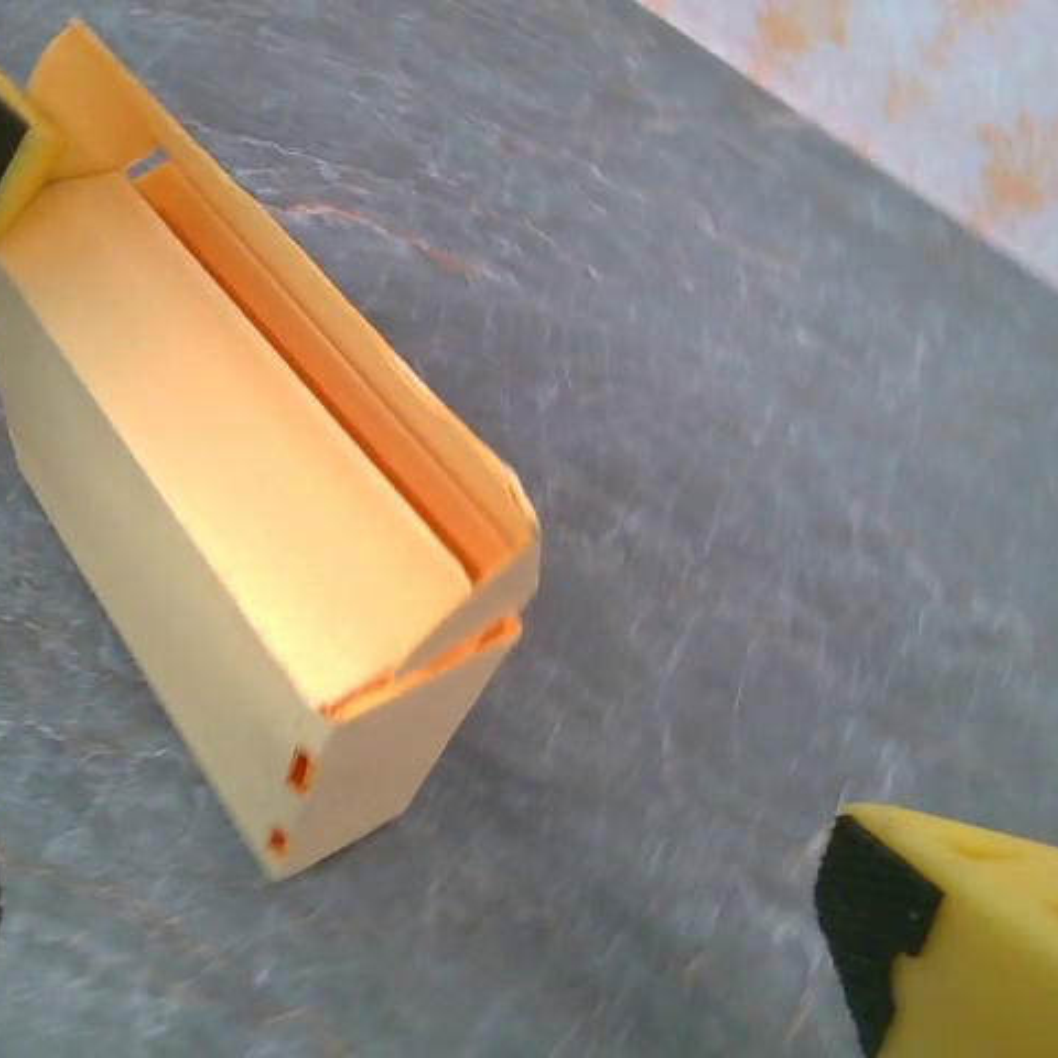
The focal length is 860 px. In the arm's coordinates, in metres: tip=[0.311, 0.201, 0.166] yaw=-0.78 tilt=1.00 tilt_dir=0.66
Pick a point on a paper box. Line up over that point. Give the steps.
Paper box: pixel (303, 545)
Going straight down, the gripper lands at: (289, 954)
Offset right in the picture ≈ -0.011 m
Offset up in the picture ≈ 0.058 m
Picture right, in the arm's axes = (cos(yaw), sin(yaw)) = (cos(-0.78), sin(-0.78)) = (0.711, -0.703)
Picture up, in the arm's axes = (-sin(yaw), cos(yaw)) = (0.703, 0.711)
Move = offset right · picture right + offset up · picture up = -0.011 · (0.711, -0.703) + 0.058 · (0.703, 0.711) = (0.033, 0.049) m
Goal = tip + move = (0.311, 0.201) + (0.033, 0.049) = (0.344, 0.250) m
Length of the move = √(0.033² + 0.049²) = 0.059 m
Lined up before moving (within 0.02 m)? 0.059 ≥ 0.02, so no
